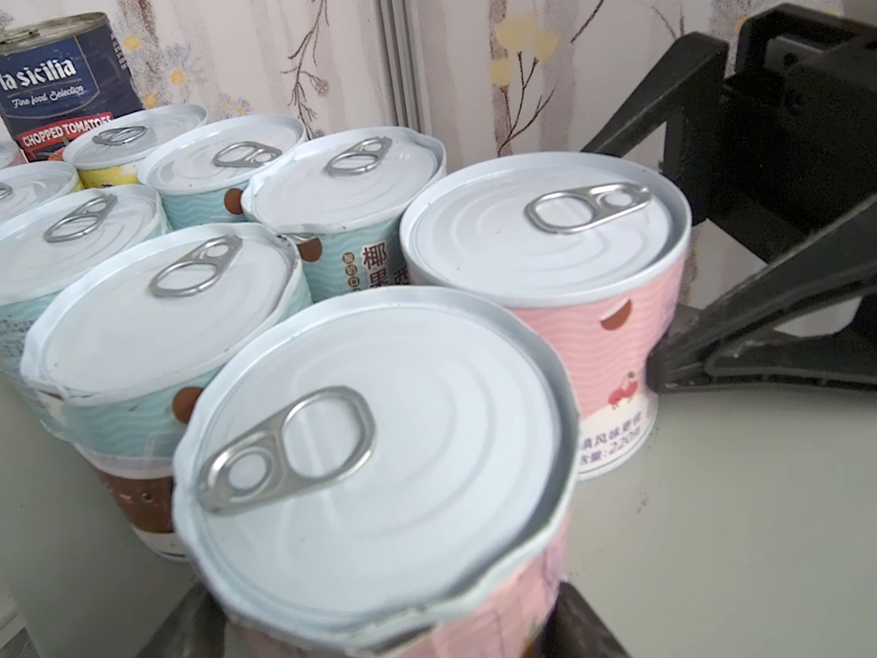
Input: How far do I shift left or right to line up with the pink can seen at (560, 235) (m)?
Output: Should be 0.05m to the right.
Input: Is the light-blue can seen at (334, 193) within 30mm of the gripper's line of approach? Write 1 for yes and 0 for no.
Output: 0
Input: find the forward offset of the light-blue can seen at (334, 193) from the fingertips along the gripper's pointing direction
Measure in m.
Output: 0.11m along the approach axis.
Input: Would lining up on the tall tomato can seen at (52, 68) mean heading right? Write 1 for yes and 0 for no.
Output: 0
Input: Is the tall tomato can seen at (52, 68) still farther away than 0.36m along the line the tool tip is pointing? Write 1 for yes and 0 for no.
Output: 0
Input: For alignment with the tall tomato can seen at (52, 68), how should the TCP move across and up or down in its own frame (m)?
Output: The gripper should go 0.17m to the left and 0.07m up.
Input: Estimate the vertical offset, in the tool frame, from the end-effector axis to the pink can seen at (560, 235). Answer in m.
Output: The up/down move of the end effector in its own frame that lines it up with the pink can seen at (560, 235) is 0.04m up.
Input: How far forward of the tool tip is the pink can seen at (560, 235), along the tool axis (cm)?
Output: The pink can seen at (560, 235): 7cm.
